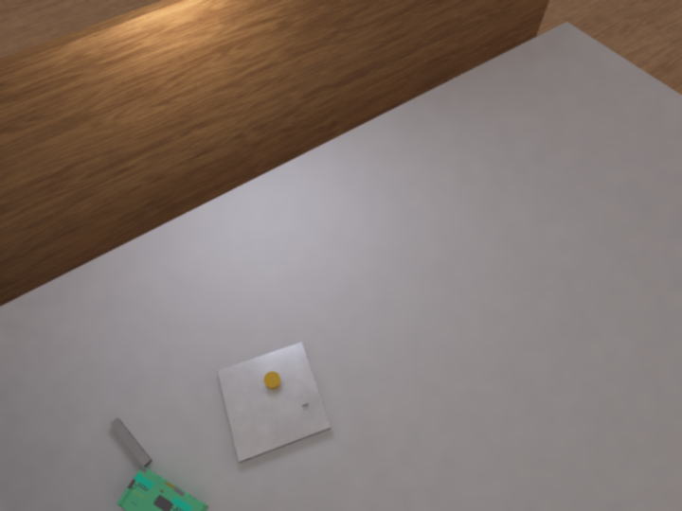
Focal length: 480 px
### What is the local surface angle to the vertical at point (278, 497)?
90 degrees

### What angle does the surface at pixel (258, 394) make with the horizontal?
0 degrees

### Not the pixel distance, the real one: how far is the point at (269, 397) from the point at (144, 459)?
21 cm

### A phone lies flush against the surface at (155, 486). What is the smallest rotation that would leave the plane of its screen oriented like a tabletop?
0 degrees

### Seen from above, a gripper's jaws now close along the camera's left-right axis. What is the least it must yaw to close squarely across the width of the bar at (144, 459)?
46 degrees

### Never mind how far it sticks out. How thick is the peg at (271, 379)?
3 cm

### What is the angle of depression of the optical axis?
59 degrees

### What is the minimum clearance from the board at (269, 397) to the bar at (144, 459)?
13 cm

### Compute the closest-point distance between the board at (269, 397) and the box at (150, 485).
7 cm

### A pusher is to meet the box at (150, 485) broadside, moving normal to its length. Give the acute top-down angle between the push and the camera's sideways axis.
62 degrees

